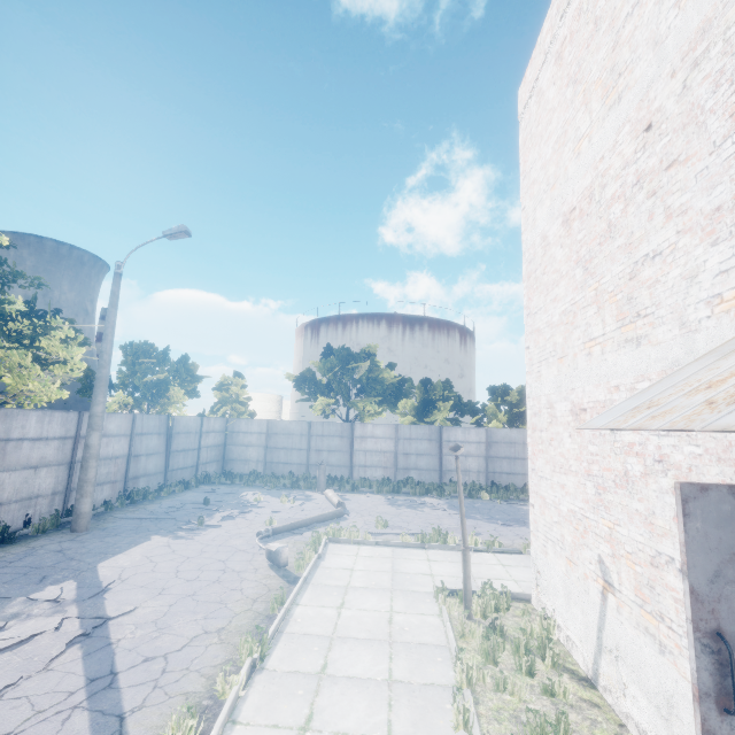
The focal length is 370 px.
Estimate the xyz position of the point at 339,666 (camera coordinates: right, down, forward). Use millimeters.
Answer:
(-429, 4563, 5605)

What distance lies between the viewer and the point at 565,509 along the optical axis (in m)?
6.46

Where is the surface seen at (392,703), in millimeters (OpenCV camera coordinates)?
(330, 4485, 4906)

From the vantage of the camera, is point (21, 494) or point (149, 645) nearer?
point (149, 645)

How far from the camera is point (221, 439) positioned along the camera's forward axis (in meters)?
24.4

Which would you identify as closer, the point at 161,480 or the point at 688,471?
the point at 688,471

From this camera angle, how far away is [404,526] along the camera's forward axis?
1353cm

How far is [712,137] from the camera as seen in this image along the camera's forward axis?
11.8 ft

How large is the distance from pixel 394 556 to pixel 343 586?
2.44 metres

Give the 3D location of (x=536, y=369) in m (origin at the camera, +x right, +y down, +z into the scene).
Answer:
(3.66, 0.04, 7.95)

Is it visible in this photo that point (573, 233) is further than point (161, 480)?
No

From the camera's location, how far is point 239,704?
479 cm

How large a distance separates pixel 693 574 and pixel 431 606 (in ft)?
21.1

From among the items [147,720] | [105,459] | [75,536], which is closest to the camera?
[147,720]

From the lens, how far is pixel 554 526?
6.90m

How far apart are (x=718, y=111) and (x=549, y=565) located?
7.19 meters

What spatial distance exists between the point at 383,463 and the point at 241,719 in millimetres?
19758

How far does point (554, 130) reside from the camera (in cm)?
737

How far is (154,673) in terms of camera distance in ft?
17.4

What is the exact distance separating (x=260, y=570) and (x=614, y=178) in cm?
1061

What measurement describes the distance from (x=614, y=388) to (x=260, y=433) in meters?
22.9

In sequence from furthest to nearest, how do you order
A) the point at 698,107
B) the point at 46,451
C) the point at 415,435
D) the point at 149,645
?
the point at 415,435, the point at 46,451, the point at 149,645, the point at 698,107

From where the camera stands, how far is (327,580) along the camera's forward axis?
865 cm
